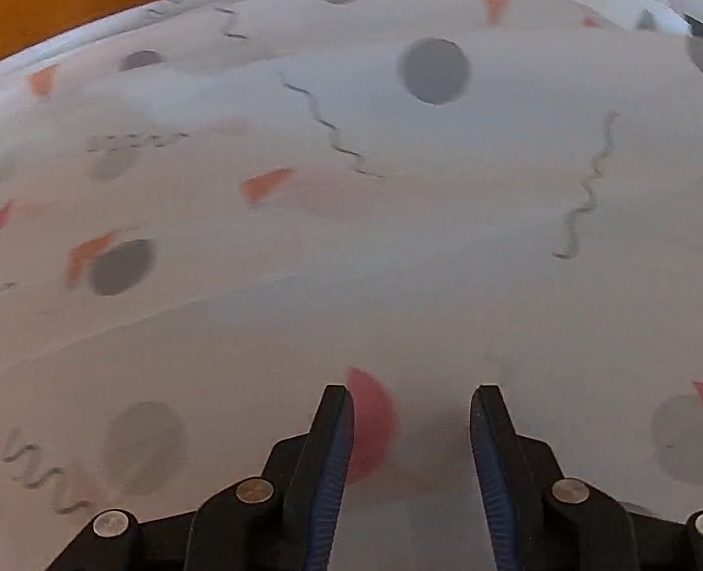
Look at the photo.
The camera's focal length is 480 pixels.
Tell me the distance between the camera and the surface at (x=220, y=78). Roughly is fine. 23 cm or so.
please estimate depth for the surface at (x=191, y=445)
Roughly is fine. Estimated at 13 cm.
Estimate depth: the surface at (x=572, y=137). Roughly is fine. About 19 cm from the camera.
